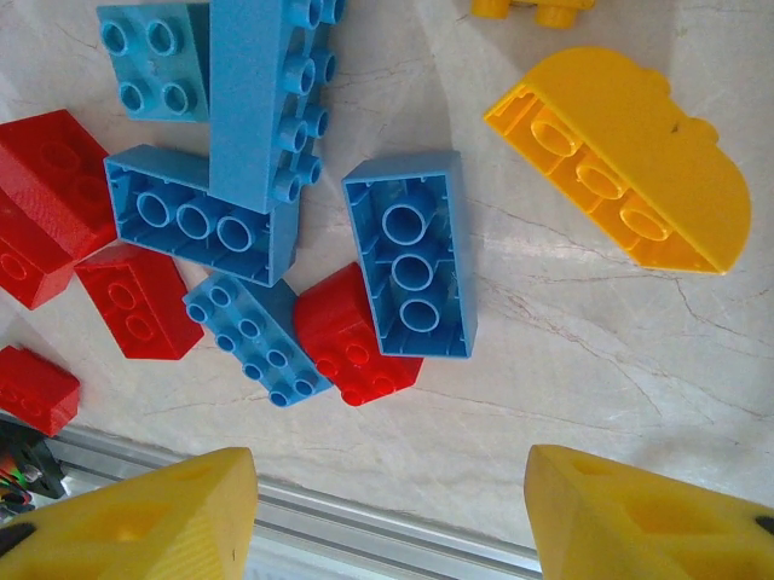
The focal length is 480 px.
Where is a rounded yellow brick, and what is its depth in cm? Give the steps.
Position in the image: (630, 170)
Edge pixels: (537, 64), (740, 254)
Size in pixels = sqrt((740 - 537)**2 + (254 - 64)**2) = 278 px
Actual size ~ 6.2 cm
Depth = focal length * actual size / size in pixels = 480 * 6.2 / 278 = 10.7 cm
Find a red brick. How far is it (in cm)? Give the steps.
Position in the image: (351, 344)
Edge pixels: (315, 285), (390, 394)
Size in pixels = sqrt((390 - 315)**2 + (394 - 285)**2) = 132 px
Actual size ~ 5.0 cm
Depth = focal length * actual size / size in pixels = 480 * 5.0 / 132 = 18.2 cm
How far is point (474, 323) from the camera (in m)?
0.164
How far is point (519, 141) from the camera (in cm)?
12.8
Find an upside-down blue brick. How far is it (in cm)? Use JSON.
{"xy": [411, 255], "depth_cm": 14.3}
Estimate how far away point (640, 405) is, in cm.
17.3
